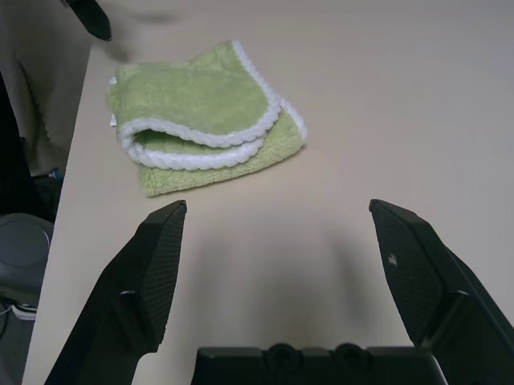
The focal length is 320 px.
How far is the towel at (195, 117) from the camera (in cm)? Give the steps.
Actual size ~ 12.3 cm
Opposite edges: (117, 136), (281, 97)
Size in the image = sqrt((281 - 117)**2 + (136 - 97)**2) = 169 px
Distance = focal length * actual size / size in the image = 320 * 12.3 / 169 = 23.3 cm
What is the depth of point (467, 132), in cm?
26.1
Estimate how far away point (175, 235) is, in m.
0.112
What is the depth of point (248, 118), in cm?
22.7
